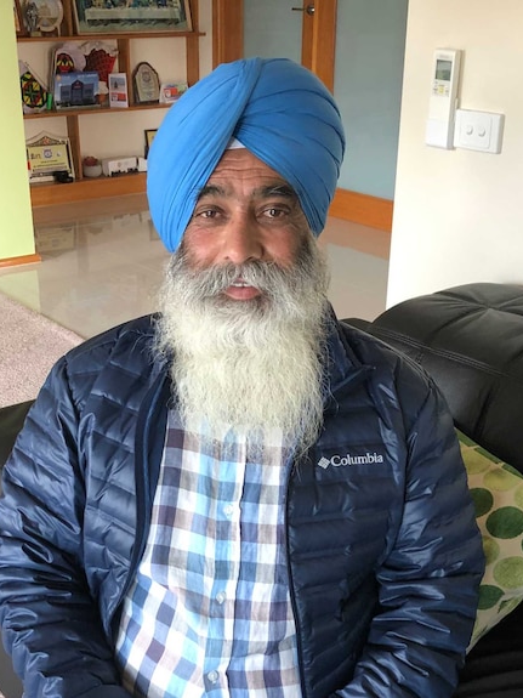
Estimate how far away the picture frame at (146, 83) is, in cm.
588.7
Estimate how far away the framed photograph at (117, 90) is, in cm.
573.4
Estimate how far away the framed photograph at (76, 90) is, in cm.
554.3
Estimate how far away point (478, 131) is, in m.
2.043
